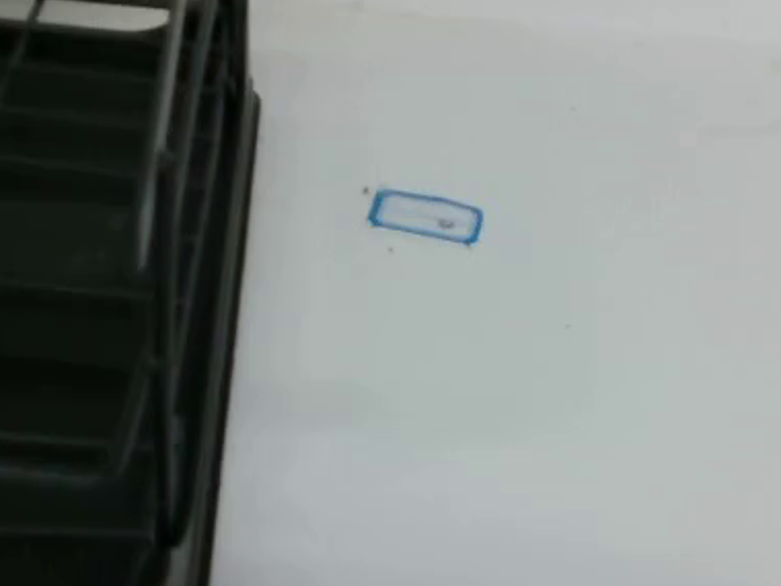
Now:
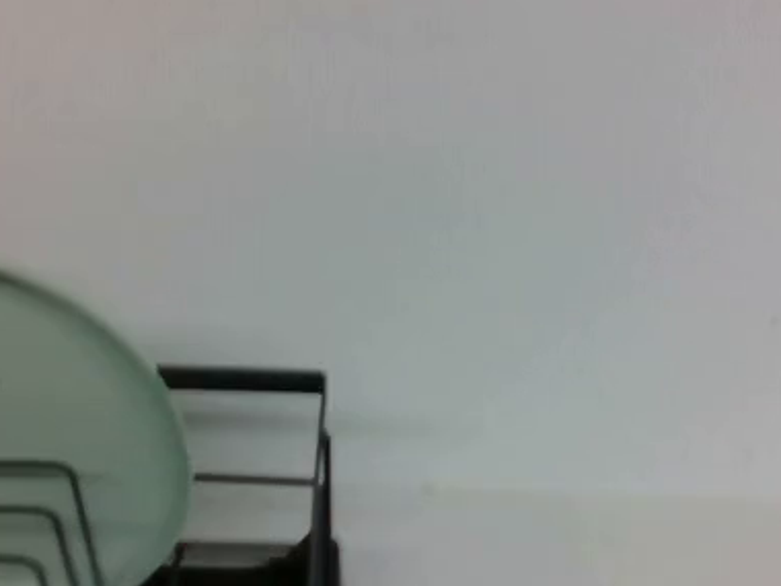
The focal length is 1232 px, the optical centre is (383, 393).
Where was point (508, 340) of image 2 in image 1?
out of view
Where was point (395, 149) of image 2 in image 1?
out of view
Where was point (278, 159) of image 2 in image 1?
out of view
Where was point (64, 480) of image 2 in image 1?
out of view
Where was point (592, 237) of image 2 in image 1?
out of view
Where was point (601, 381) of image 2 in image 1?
out of view
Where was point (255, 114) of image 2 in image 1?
out of view
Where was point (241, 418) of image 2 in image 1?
out of view
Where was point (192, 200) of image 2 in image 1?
out of view
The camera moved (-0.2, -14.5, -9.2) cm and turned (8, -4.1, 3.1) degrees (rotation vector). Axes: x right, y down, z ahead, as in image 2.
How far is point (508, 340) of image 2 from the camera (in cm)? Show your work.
Same point in image 1: out of view, so can't triangulate
Depth by eye ≈ 60.6 cm
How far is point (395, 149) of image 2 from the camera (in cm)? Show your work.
Same point in image 1: out of view, so can't triangulate
Depth by eye ≈ 54.9 cm
